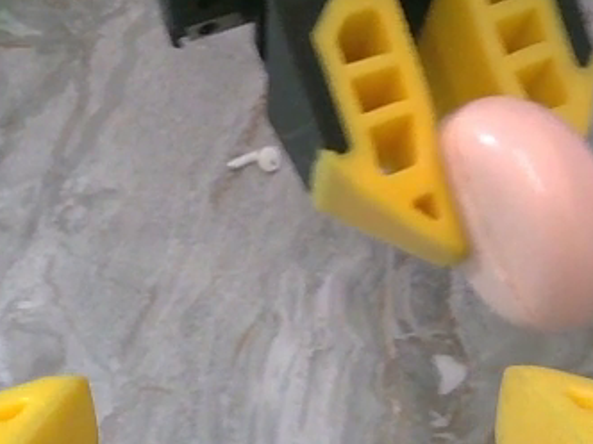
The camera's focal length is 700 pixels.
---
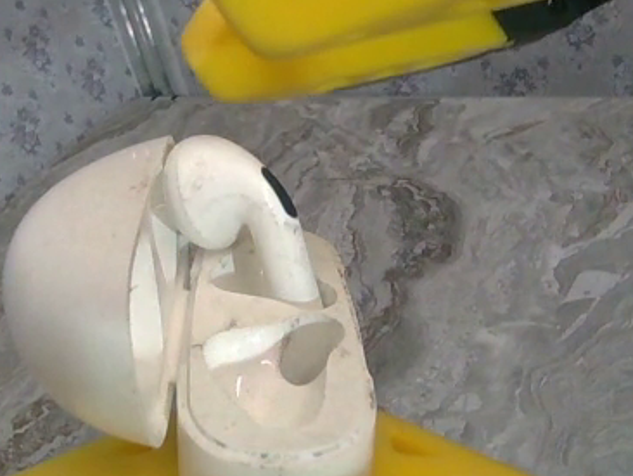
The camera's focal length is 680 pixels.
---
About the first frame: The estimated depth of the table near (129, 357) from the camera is 15 inches.
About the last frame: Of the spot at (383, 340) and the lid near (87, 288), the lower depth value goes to the lid near (87, 288).
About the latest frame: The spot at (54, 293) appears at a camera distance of 3 inches.
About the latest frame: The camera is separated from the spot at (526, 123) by 22 inches.
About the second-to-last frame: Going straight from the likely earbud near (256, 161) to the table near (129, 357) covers 6 inches.
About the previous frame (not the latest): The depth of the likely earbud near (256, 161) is 18 inches.
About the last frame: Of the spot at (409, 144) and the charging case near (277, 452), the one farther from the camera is the spot at (409, 144).
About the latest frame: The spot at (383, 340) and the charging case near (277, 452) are 13 inches apart.
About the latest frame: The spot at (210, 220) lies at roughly 3 inches from the camera.
